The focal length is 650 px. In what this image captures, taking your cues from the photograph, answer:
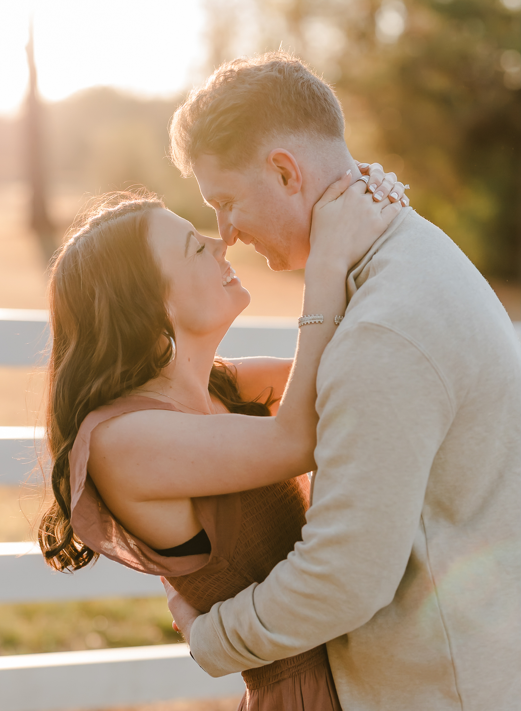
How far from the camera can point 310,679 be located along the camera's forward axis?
1601mm

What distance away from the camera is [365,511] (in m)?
1.21

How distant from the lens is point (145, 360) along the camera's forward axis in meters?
1.72

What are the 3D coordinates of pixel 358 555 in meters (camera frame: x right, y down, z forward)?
(0.19, 0.38, 1.23)

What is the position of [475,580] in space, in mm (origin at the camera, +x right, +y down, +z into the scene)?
(443, 464, 1337)

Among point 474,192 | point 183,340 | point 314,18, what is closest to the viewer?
point 183,340

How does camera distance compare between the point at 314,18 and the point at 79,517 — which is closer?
the point at 79,517

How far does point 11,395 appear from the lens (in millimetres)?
9000

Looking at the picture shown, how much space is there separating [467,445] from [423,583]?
30 cm

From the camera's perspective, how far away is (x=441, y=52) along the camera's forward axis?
1505cm

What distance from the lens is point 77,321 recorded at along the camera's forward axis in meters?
1.73

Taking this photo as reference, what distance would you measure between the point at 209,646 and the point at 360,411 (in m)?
0.74

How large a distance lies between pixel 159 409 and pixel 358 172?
77 cm

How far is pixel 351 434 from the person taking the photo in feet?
3.94

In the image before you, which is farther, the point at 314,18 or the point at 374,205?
the point at 314,18

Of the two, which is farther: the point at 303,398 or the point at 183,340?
the point at 183,340

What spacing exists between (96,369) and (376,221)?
2.62 ft

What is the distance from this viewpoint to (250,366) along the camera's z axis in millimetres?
2191

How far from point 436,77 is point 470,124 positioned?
1351 mm

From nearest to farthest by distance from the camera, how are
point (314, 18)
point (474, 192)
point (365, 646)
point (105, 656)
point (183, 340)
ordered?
point (365, 646) < point (183, 340) < point (105, 656) < point (474, 192) < point (314, 18)

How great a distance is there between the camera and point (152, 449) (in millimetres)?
1502

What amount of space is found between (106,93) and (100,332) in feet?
113

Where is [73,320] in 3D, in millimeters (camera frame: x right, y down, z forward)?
(-501, -94, 1736)
